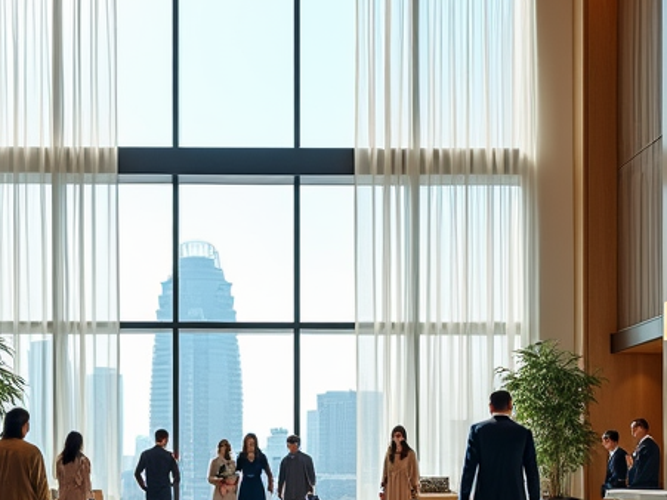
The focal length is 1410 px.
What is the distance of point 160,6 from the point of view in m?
19.8

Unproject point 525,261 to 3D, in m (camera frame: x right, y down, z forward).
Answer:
(2.58, 0.16, 19.22)

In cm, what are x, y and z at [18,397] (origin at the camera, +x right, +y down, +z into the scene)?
(-382, 178, 1683)

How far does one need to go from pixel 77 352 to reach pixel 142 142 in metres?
3.06

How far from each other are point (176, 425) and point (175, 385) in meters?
0.55

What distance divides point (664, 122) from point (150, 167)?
7175 millimetres

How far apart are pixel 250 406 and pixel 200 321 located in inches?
53.4

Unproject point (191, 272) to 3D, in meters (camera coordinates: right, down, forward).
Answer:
(-1.97, 0.32, 19.44)

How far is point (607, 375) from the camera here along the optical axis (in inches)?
716

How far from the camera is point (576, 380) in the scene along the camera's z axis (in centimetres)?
1724

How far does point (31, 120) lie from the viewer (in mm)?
19196

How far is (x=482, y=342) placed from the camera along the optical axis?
1913cm

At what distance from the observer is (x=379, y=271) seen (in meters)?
19.2

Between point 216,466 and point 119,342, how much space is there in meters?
2.27

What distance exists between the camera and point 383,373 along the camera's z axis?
62.4ft

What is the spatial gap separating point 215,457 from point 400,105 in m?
5.42

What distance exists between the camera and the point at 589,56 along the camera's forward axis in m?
18.6

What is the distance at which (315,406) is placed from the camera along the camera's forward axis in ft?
63.2
